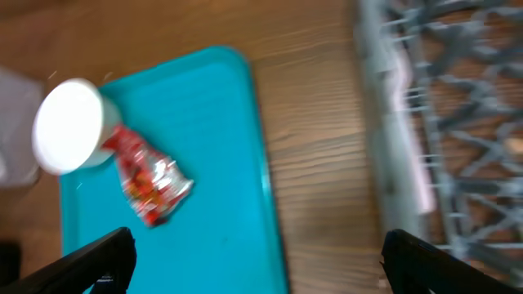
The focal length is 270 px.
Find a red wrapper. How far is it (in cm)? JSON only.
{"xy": [157, 186], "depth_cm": 31.5}
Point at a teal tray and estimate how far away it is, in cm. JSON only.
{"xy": [185, 101], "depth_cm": 34.3}
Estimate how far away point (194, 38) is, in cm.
35.5
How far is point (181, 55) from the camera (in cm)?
35.8
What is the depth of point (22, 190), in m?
0.423
